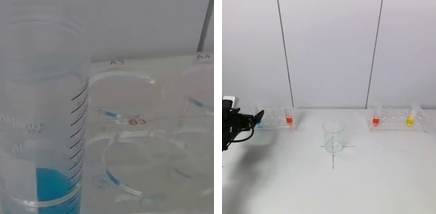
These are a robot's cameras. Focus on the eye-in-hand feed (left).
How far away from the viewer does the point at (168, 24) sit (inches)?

12.9 in

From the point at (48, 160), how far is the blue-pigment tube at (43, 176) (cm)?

0.6 cm

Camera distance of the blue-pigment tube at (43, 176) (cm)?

14.4 cm

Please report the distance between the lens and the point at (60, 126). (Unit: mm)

134 mm

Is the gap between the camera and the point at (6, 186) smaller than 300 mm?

yes

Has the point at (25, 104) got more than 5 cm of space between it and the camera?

yes

